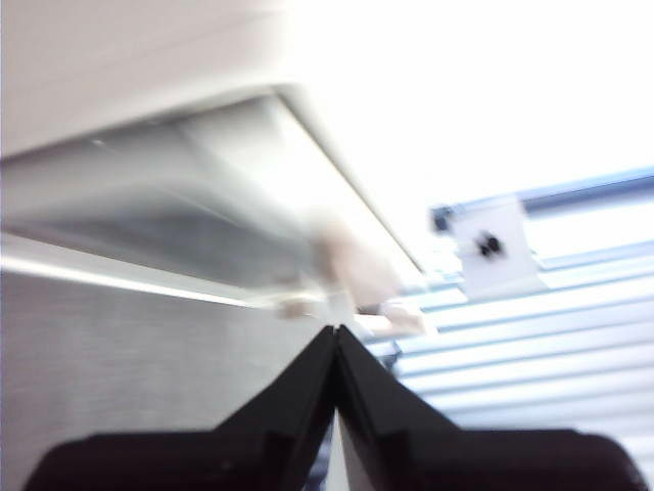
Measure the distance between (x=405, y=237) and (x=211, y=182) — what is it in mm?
147

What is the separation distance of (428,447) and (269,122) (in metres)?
0.105

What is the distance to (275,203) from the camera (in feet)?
0.627

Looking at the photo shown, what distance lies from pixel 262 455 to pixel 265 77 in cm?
9.1

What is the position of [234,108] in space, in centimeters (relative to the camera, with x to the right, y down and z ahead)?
(-2.7, -3.7, 12.6)

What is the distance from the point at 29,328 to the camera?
0.826ft

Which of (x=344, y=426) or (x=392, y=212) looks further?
(x=392, y=212)

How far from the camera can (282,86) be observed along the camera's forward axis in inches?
4.90

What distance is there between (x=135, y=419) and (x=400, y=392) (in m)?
0.283

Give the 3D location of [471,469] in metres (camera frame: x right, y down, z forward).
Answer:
(0.015, 0.025, 0.052)

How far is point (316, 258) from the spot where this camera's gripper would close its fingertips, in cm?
16.0

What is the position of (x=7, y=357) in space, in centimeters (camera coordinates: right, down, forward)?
(-16.7, 5.7, 23.7)

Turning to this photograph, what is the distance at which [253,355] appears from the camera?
0.498 meters

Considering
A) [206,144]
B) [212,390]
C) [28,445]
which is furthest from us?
[212,390]

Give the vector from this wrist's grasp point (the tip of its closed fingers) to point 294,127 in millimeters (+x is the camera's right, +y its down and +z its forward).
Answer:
(-13, -65, 17)

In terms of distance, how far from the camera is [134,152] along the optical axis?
0.463 feet

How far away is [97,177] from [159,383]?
0.234 meters

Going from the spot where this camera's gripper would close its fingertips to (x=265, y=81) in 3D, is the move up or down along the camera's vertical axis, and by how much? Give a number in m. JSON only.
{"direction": "up", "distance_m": 0.071}

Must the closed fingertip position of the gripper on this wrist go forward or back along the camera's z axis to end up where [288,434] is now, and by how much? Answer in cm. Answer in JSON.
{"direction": "back", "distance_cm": 4.8}

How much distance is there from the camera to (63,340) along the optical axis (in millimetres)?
272

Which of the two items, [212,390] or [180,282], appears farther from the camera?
[212,390]

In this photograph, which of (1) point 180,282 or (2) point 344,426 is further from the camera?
(1) point 180,282

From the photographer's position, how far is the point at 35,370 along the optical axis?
251 mm

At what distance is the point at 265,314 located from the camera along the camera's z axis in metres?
0.540

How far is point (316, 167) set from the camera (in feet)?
0.545

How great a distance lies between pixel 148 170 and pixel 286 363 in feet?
1.496

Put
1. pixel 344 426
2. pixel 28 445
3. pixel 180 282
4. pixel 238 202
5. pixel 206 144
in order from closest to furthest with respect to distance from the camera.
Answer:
pixel 344 426 → pixel 206 144 → pixel 238 202 → pixel 28 445 → pixel 180 282
